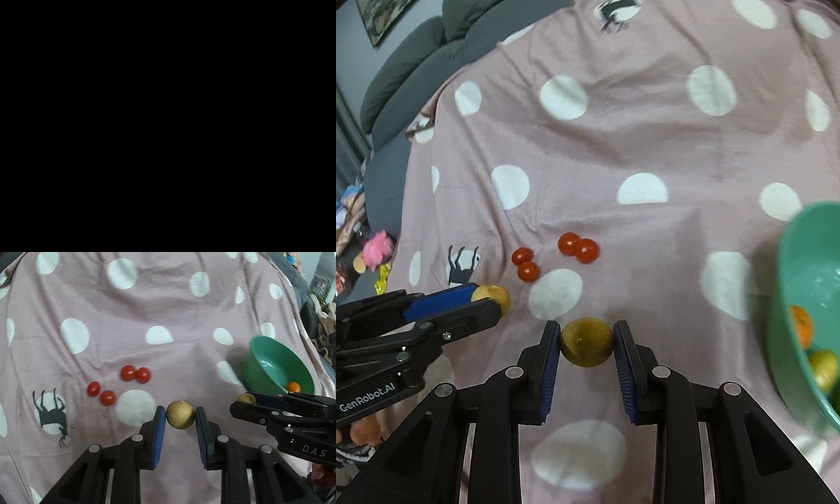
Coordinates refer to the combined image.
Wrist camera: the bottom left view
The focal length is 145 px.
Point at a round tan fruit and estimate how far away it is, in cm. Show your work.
Pixel: (180, 415)
Edges: (180, 400), (180, 429)
Apparent size = 429 − 400 = 29 px
Physical size ≈ 2.5 cm
Depth = focal length × physical size / apparent size = 145 × 2.5 / 29 = 12.5 cm
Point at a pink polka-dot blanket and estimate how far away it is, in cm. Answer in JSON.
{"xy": [158, 303], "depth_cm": 30.0}
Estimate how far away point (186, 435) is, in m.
0.213
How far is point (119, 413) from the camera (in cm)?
22.0
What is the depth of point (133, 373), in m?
0.258
